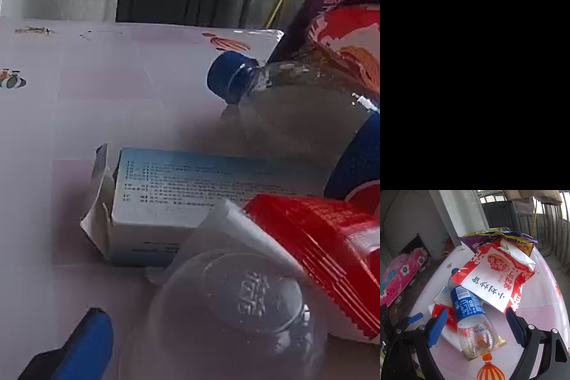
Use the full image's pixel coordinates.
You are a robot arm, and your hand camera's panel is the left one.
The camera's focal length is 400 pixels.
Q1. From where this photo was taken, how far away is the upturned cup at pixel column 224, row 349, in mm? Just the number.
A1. 112

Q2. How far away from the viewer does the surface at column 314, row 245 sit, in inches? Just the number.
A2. 5.1

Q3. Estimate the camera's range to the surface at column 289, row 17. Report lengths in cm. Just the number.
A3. 157.3

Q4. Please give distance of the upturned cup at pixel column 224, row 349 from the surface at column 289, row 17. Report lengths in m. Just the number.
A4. 1.719

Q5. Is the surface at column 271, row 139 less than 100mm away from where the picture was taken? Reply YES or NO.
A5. NO

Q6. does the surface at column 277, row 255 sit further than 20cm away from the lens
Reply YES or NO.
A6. NO

